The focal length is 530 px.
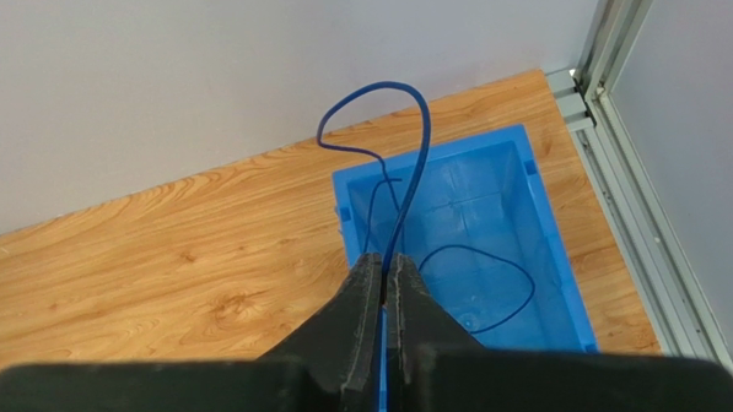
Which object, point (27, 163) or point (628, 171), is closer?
point (27, 163)

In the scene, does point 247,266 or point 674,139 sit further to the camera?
point 247,266

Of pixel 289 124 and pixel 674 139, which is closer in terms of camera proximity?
pixel 674 139

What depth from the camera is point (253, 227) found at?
0.539m

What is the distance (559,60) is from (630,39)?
7.6 centimetres

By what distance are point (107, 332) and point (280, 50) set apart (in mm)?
331

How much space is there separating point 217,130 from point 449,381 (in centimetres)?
49.9

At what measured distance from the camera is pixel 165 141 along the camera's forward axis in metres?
0.500

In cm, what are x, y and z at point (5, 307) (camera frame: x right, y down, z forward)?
(-37.6, 10.6, 56.0)

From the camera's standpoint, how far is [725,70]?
1.176ft

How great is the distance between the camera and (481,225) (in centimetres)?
49.2

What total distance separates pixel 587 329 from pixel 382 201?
19.3 cm

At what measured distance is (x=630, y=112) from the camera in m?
0.522

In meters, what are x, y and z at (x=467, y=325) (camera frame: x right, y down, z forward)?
(0.090, 0.106, 0.467)

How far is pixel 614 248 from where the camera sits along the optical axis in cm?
46.6

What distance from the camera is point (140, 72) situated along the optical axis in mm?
405

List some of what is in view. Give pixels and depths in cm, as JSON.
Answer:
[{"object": "blue bin", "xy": [554, 281], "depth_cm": 37.8}]

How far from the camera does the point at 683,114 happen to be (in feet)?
1.399
